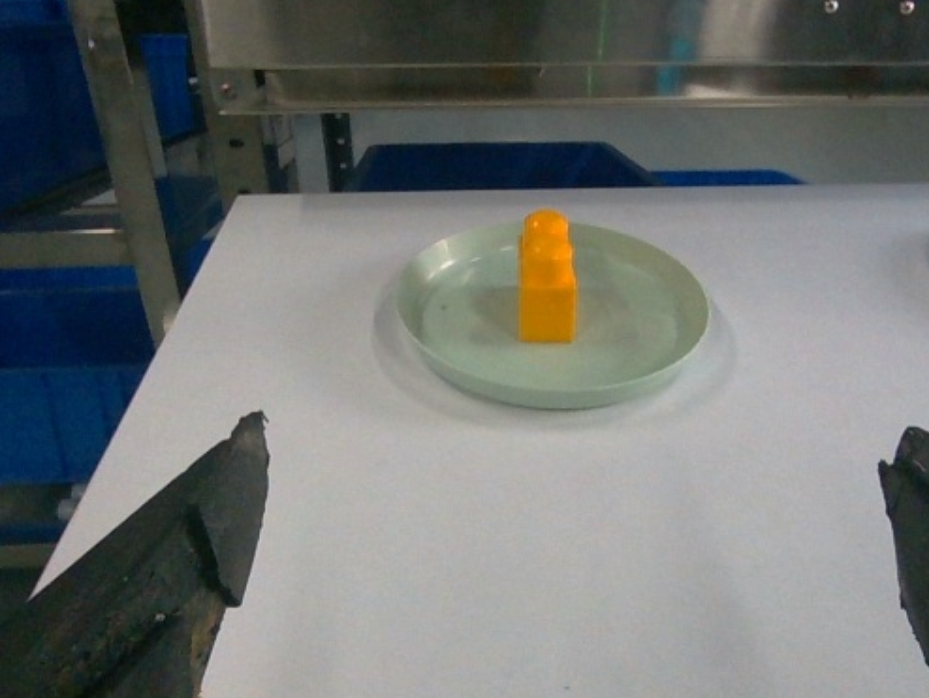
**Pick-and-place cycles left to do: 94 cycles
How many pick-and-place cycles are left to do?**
94 cycles.

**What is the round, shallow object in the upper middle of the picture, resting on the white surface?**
A pale green plate.

**What distance is the yellow block @ (544, 279) from the robot's fingertips?**
0.296 m

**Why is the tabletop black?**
It isn't black; it's white.

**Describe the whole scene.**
A white tabletop holds a pale green plate with an orange-yellow toy block on it. Dark, worn gripper fingers show at the left and right edges. Behind the table are blue bins, metal shelving posts and a shiny metal panel.

